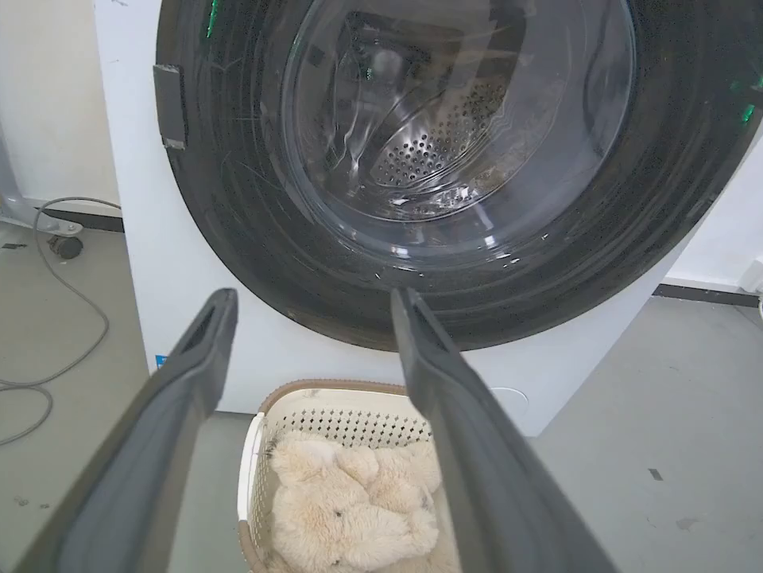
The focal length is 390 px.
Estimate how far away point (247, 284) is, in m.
0.402
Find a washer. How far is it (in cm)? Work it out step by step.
Pixel: (472, 150)
Endpoints: (124, 217), (700, 217)
Span in pixels = 700 - 124 = 576 px
Actual span ≈ 55.1 cm
Distance from the camera = focal length * actual span / span in pixels = 390 * 55.1 / 576 = 37.3 cm
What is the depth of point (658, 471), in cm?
63.1
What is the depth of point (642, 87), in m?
0.315
